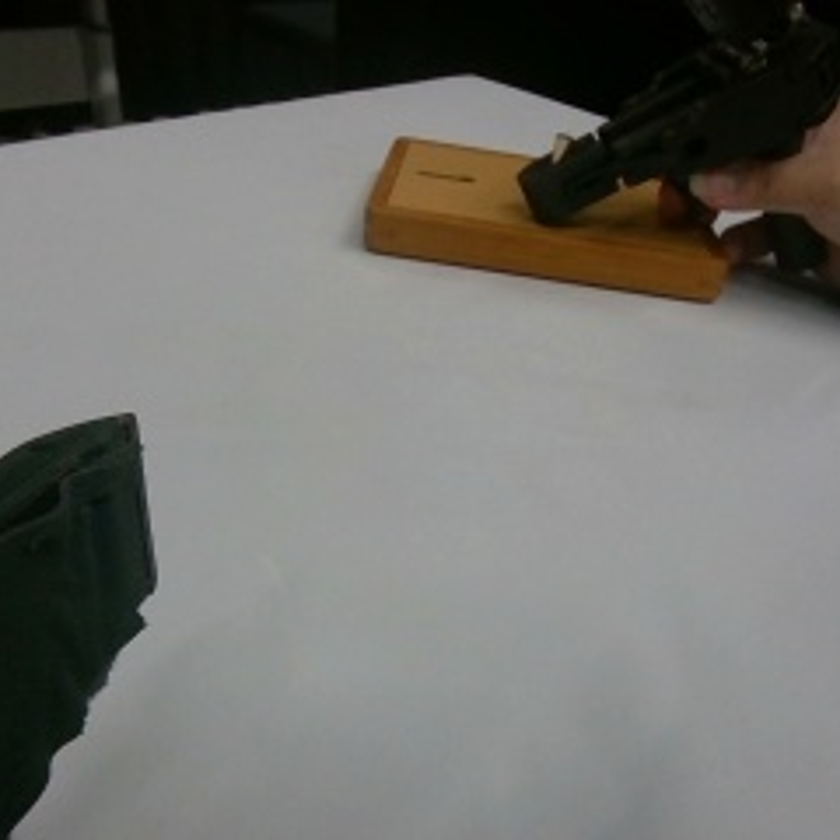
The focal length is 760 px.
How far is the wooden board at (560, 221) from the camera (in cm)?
36.5
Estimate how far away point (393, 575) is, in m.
0.200
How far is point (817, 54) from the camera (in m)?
0.297
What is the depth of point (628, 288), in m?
0.356
